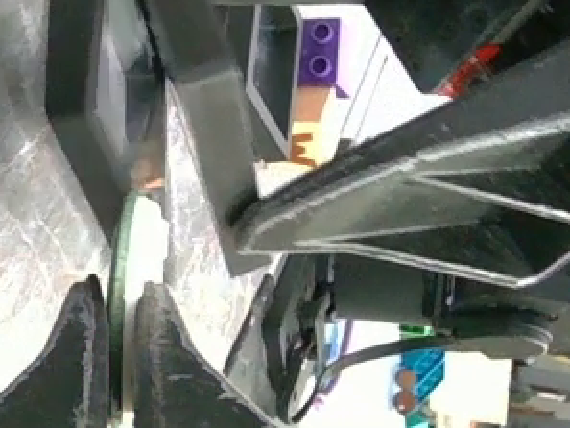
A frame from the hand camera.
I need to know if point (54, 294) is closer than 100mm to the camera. No.
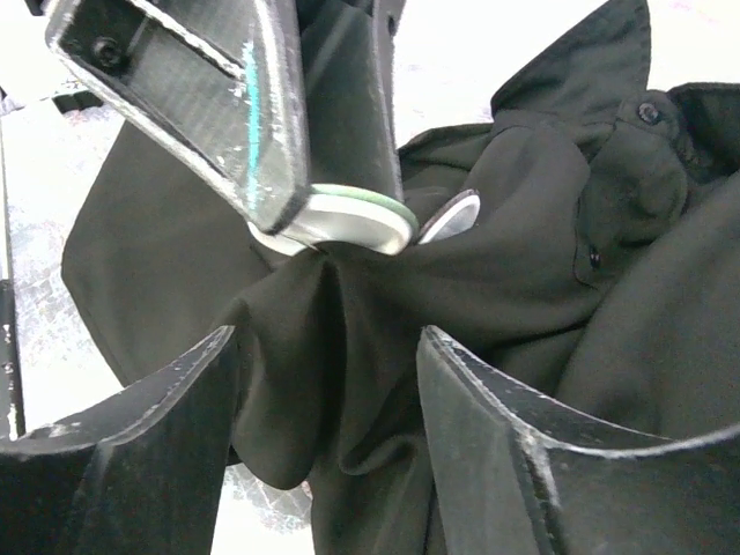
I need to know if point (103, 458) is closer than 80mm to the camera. Yes.
